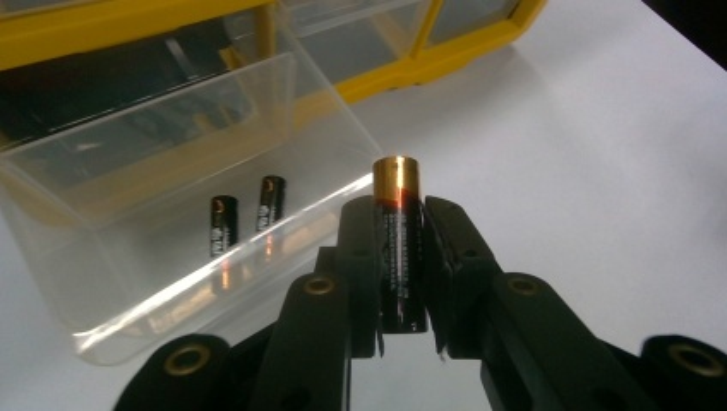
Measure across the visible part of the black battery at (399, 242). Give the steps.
Actual span ≈ 4.4 cm
Edge pixels: (397, 156), (402, 332)
Apparent span = sqrt((402 - 397)^2 + (332 - 156)^2) = 176 px
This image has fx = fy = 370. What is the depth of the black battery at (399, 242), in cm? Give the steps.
Distance from the camera = focal length * actual span / apparent span = 370 * 4.4 / 176 = 9.3 cm
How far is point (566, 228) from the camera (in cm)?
28.3
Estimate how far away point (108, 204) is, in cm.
18.8
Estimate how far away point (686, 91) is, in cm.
38.6
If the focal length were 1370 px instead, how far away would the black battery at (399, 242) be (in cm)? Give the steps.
Distance from the camera = focal length * actual span / apparent span = 1370 * 4.4 / 176 = 34.3 cm
